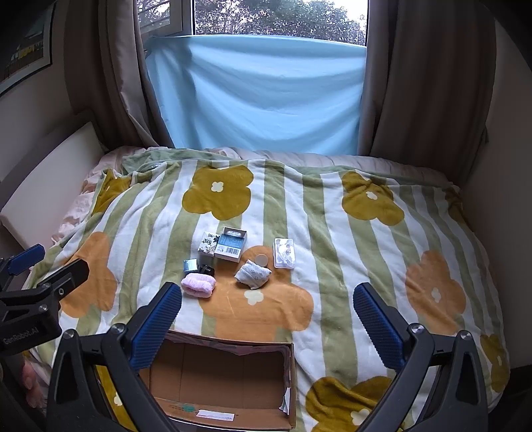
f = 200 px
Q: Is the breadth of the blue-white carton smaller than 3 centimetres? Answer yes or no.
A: no
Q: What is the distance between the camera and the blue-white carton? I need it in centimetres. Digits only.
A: 52.4
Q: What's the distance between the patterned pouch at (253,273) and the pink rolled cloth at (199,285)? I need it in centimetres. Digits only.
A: 13.3
